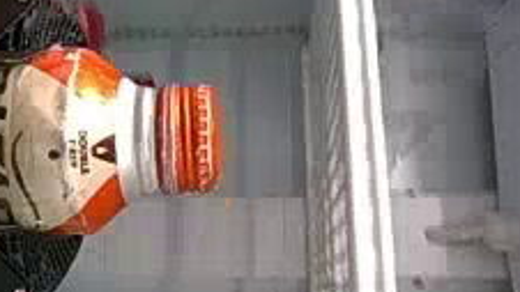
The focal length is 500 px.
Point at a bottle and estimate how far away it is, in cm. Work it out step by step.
Pixel: (28, 143)
Endpoints: (24, 63), (24, 226)
Span in pixels = 226 − 63 = 163 px
Actual span ≈ 5.0 cm
Distance from the camera = focal length × actual span / span in pixels = 500 × 5.0 / 163 = 15.3 cm
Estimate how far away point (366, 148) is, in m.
0.199
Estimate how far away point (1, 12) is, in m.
0.145
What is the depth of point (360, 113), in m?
0.203
